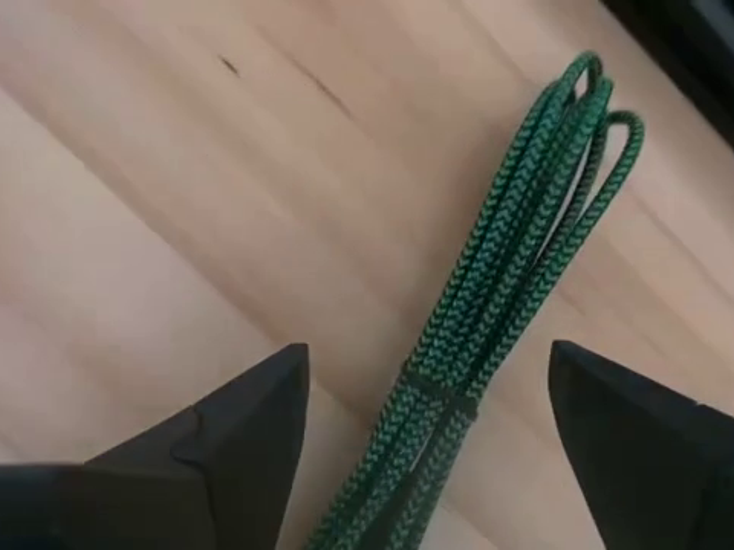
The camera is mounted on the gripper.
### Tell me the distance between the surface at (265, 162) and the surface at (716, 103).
124 mm.

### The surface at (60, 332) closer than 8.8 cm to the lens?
No.

